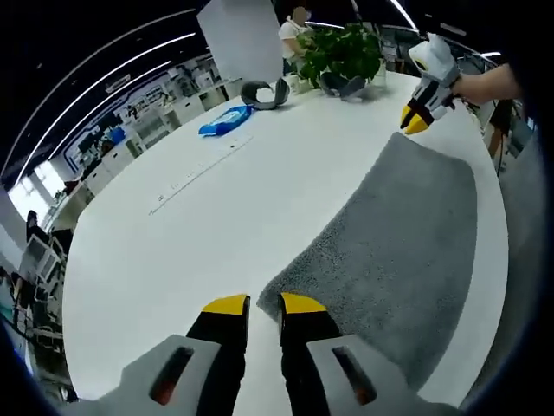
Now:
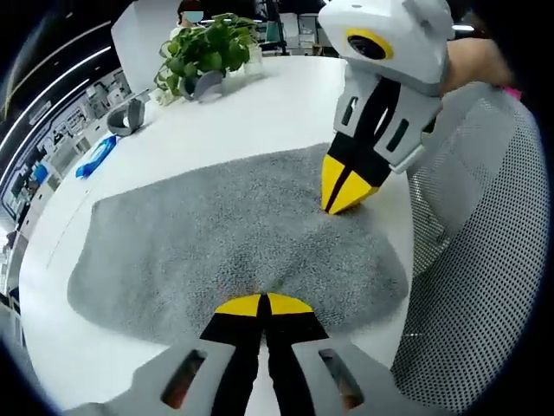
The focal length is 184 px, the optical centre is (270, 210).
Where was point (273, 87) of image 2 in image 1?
hidden
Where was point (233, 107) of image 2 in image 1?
[386, 114]
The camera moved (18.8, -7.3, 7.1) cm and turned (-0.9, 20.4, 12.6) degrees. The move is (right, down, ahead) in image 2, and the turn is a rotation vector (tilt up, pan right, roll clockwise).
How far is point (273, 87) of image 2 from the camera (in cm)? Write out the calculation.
Same point in image 1: hidden, so can't triangulate
Depth by eye ≈ 43.7 cm
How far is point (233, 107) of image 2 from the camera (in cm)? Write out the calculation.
Same point in image 1: (386, 114)
Lens distortion: too large to triangulate
Depth by eye ≈ 36.7 cm
